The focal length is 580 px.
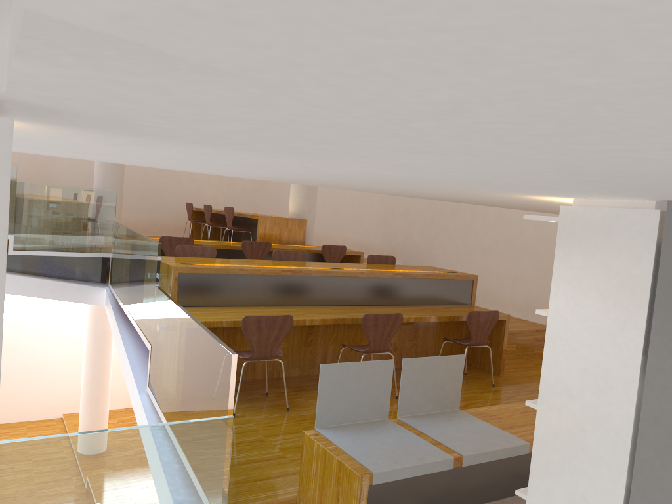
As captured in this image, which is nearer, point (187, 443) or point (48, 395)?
point (187, 443)

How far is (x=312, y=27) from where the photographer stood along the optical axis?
15.2 inches

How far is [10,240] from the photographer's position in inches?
257

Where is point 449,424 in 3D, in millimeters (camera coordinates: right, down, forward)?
(618, 938, 3158)

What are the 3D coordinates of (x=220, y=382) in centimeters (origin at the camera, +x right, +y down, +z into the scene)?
(-54, 61, 271)

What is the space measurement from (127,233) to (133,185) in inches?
205

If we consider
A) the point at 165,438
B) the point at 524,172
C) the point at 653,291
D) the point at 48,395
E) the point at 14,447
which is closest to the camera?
the point at 524,172

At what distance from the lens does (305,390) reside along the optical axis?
4.65 meters

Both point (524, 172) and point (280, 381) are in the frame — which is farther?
point (280, 381)

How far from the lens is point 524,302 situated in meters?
7.29

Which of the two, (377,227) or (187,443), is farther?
(377,227)

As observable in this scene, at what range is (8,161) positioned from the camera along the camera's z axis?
32.8 inches

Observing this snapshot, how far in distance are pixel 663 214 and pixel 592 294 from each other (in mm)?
325

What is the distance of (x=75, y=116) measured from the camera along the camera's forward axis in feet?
3.17

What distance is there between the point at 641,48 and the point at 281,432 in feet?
11.9

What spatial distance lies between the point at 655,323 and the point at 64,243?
6610 millimetres

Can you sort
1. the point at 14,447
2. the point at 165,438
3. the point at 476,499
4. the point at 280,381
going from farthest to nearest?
1. the point at 280,381
2. the point at 476,499
3. the point at 165,438
4. the point at 14,447

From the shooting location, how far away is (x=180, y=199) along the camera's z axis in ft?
36.8

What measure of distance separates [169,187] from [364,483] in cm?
948

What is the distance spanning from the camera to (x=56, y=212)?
676 centimetres

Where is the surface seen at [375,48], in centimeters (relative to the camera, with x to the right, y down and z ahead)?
(3, -15, 42)

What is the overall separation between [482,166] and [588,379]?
40.6 inches

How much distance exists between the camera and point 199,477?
252 centimetres
